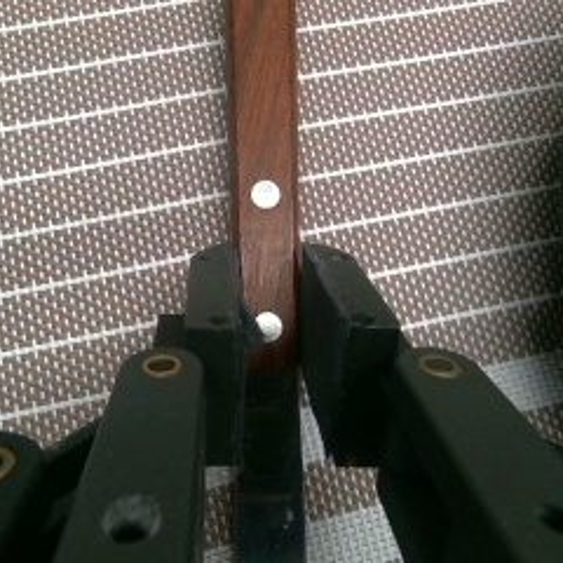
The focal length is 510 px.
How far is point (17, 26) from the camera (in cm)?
12.3
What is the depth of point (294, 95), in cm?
9.8
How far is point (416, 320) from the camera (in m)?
0.11
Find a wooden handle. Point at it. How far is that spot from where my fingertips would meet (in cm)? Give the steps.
Where the fingertips would meet: pixel (261, 290), depth ~ 11.2 cm
Wooden handle: pixel (273, 240), depth ~ 9.5 cm
Ahead = object depth - fingertip depth = 9.5 - 11.2 = -1.7 cm
Right of the fingertips ~ 0.1 cm
Down from the fingertips ~ -1.0 cm
Total distance = sqrt(ahead**2 + right**2 + down**2) = sqrt((-1.7)**2 + 0.1**2 + (-1.0)**2) = 2.0 cm
